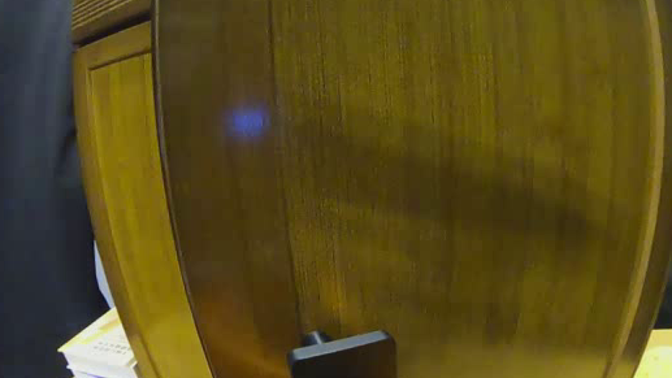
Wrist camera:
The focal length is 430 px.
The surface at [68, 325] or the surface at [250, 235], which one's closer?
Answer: surface at [250, 235]
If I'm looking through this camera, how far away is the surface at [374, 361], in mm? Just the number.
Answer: 110
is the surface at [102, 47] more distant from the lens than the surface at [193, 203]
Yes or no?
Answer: Yes
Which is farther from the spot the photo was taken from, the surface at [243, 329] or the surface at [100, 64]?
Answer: surface at [100, 64]
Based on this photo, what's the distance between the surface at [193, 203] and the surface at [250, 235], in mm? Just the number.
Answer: 22
